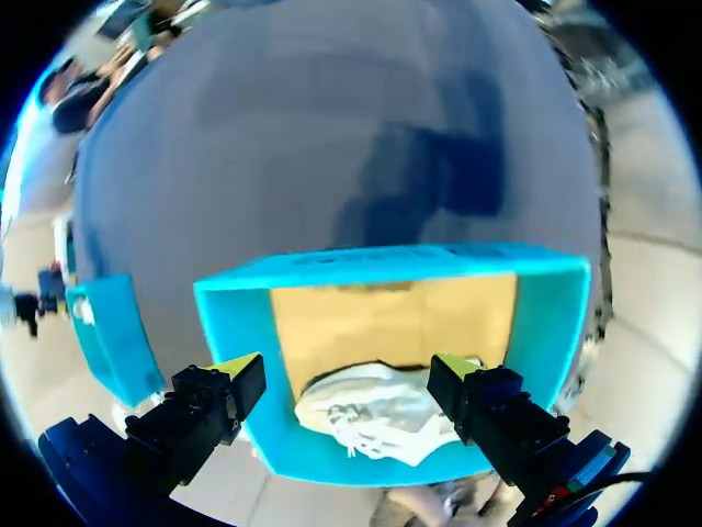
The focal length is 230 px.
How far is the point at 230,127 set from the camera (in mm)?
281

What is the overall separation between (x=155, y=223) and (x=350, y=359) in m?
0.440

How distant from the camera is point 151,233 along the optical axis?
0.335 metres

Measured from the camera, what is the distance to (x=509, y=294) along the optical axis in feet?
0.897

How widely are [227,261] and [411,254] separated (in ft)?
0.874

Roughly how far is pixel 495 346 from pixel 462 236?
0.586 feet

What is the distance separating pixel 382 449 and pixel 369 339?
155mm

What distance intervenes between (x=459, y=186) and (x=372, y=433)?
327 mm

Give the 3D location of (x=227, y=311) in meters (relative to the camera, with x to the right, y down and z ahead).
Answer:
(-0.125, 0.044, 0.214)

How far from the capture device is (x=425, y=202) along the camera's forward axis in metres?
0.271

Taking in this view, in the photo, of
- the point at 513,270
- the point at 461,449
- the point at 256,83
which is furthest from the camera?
the point at 256,83

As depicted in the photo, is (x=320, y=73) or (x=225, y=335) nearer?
(x=225, y=335)

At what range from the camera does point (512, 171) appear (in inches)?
9.59

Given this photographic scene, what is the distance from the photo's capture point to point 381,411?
0.242m

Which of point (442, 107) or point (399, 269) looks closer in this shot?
point (399, 269)

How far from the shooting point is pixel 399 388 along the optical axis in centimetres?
26.6

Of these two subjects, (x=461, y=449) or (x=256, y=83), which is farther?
(x=256, y=83)

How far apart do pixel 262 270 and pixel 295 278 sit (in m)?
0.051

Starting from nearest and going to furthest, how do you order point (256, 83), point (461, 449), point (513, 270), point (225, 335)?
point (513, 270), point (225, 335), point (461, 449), point (256, 83)

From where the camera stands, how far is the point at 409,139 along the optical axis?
257 millimetres

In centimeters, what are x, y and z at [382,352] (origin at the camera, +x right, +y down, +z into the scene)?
(4.7, 11.9, 31.1)

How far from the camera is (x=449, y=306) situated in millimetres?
288

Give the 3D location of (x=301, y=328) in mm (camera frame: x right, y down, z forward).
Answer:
(-68, 86, 319)
